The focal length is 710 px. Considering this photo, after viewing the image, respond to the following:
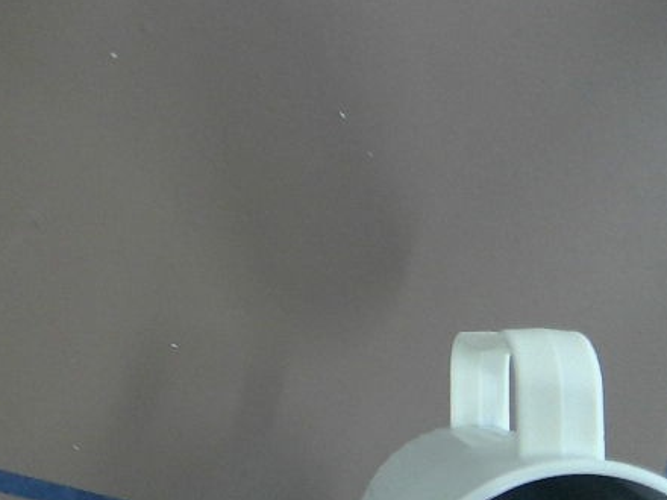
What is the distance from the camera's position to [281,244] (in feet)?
1.01

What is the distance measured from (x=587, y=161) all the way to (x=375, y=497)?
190mm

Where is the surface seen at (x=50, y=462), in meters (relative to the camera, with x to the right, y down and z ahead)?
(-0.122, 0.092, 0.302)

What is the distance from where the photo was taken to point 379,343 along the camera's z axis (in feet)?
1.05

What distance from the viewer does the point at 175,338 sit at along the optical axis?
11.99 inches

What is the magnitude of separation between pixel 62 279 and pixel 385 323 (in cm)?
14.1

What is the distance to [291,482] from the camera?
321 millimetres

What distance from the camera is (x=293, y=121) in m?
0.30

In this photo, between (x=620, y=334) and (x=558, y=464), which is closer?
(x=558, y=464)

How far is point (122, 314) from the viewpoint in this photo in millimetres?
300

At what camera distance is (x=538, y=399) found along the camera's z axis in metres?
0.18

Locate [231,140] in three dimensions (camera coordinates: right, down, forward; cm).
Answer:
(-4.3, -4.6, 29.8)

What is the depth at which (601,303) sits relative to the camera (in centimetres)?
33.4

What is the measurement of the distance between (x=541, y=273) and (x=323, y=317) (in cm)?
10.3

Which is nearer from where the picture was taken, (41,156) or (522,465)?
(522,465)

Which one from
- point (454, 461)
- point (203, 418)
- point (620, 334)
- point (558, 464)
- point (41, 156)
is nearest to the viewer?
point (558, 464)

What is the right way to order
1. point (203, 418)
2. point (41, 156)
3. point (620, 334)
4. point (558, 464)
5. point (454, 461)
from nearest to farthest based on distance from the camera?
point (558, 464)
point (454, 461)
point (41, 156)
point (203, 418)
point (620, 334)

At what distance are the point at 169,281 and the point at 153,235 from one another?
0.067 feet

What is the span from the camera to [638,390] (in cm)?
34.2

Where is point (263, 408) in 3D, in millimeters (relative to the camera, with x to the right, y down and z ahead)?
(-32, 71, 314)

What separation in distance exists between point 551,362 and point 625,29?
0.667ft

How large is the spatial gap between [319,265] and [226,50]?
9.9 cm

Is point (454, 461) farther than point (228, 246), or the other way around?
point (228, 246)
